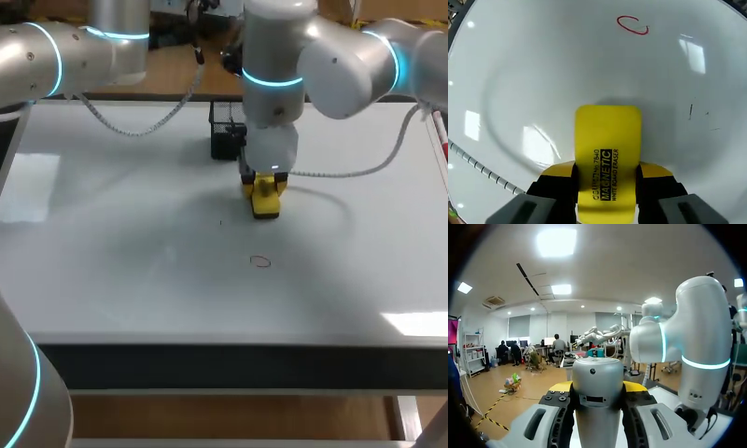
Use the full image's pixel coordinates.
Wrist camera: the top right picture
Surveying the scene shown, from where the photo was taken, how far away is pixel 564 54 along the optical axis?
0.13 m

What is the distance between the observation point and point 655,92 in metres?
0.13

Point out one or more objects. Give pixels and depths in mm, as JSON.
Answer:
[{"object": "yellow eraser", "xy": [608, 140], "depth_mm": 92}]

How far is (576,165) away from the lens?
92mm

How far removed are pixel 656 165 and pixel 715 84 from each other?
127 millimetres

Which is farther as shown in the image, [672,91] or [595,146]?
[672,91]

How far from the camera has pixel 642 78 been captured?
0.418ft

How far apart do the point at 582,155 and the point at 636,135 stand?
0.04 meters

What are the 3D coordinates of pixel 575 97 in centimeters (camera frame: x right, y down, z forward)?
(-2.1, -1.3, 13.0)

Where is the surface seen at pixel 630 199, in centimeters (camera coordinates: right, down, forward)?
(2.3, 6.6, 8.8)

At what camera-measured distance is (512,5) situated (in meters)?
0.14

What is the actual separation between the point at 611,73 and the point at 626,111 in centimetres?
5.2

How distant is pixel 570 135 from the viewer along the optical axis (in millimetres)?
128

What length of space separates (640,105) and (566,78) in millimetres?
75

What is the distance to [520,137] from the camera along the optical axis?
5.17 inches

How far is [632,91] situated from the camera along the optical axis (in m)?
0.13

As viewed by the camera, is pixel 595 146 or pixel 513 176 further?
pixel 513 176
